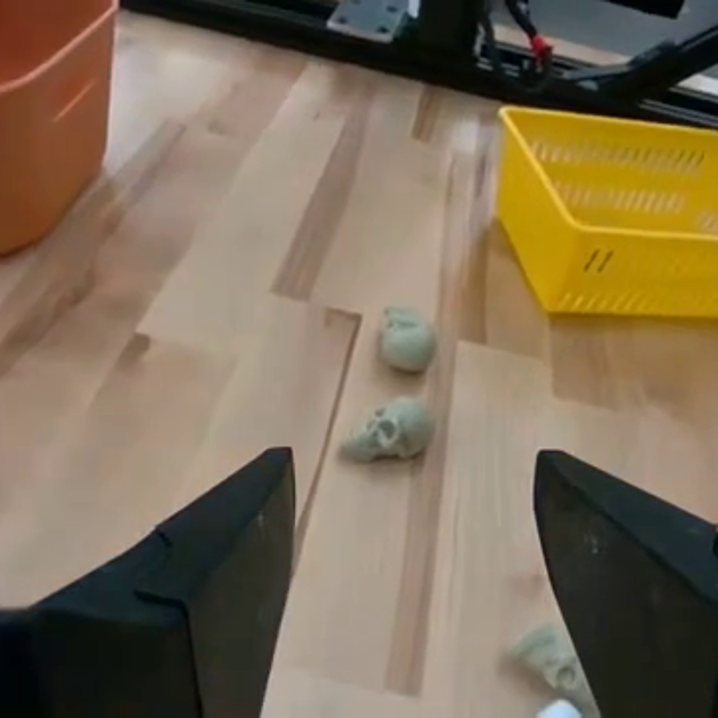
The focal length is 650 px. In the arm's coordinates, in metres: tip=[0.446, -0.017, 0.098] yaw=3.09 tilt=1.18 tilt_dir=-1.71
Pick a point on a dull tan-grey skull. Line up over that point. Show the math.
Dull tan-grey skull: at (385, 431)
Where the gripper would land: (327, 699)
Offset right in the picture: about 0.016 m
Offset up in the picture: about 0.087 m
Picture right, in the arm's axes = (cos(yaw), sin(yaw)) = (cos(3.09), sin(3.09)) = (-0.999, 0.052)
Picture up, in the arm's axes = (-sin(yaw), cos(yaw)) = (-0.052, -0.999)
Move = offset right * picture right + offset up * picture up = 0.016 * (-0.999, 0.052) + 0.087 * (-0.052, -0.999) = (-0.021, -0.086) m
Target = tip + move = (0.446, -0.017) + (-0.021, -0.086) = (0.425, -0.103) m
Length of the move = sqrt((-0.021)^2 + (-0.086)^2) = 0.089 m
Lined up before the move (within 0.02 m)? 0.089 >= 0.02, so no
